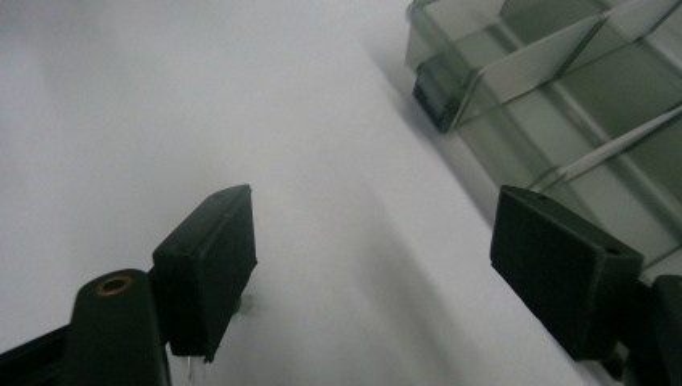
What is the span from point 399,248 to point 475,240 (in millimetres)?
34

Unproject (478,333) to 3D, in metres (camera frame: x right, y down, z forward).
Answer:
(0.056, 0.057, 0.141)

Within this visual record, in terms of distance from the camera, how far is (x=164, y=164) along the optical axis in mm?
173

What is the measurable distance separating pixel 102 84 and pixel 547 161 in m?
0.221

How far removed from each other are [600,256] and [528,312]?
0.302ft

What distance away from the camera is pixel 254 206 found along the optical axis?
164 mm

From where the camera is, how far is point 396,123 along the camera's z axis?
0.177 m

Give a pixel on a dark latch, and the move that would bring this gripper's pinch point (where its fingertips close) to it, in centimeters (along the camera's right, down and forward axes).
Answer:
(438, 92), offset (3.4, -5.0, 3.9)

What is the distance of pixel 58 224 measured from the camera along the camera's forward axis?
16.4 cm

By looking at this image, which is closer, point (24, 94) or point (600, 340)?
point (600, 340)

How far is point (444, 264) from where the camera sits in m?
0.152

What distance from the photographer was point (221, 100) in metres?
0.186

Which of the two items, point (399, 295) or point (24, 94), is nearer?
point (399, 295)

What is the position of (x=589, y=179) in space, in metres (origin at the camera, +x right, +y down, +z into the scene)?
(0.116, -0.006, 0.162)

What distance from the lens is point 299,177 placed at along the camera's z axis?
0.168m

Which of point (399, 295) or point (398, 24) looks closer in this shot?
point (399, 295)

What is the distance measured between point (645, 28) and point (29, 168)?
32.2 centimetres

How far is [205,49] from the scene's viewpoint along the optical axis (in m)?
0.198
